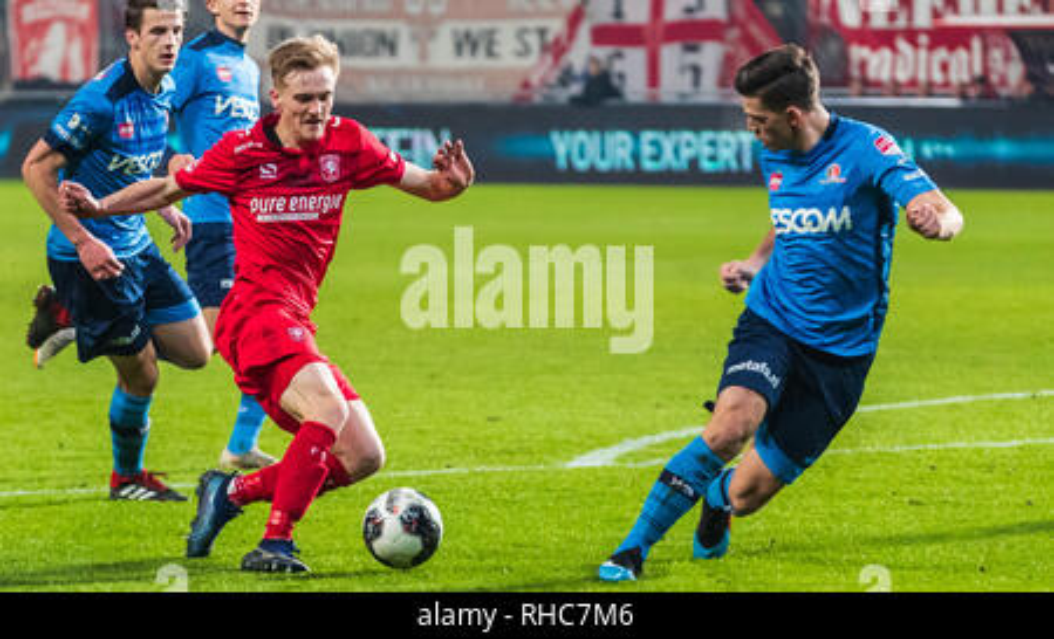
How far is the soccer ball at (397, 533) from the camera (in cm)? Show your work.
Edge pixels: (402, 487), (402, 569)
Physical size ≈ 30.0 cm
Apparent size = 569 - 487 = 82 px
Focal length ≈ 3590 px
Distance from the camera = focal length · physical size / apparent size = 3590 · 30.0 / 82 = 1313.4 cm
